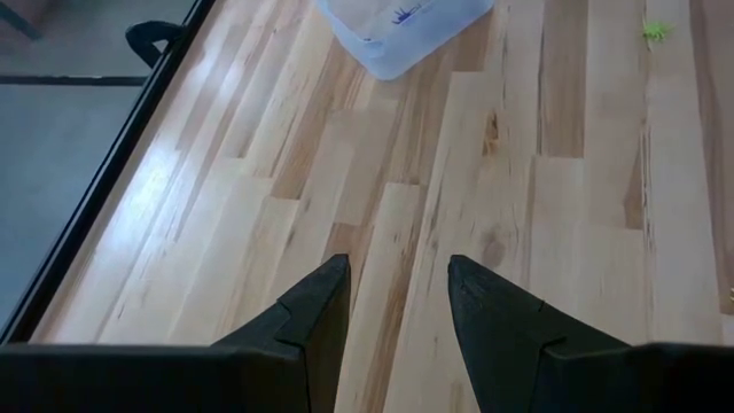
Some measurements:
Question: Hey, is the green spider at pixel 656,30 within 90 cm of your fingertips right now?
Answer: yes

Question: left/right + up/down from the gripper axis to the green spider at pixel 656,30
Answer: 27.6 cm right, 9.9 cm up

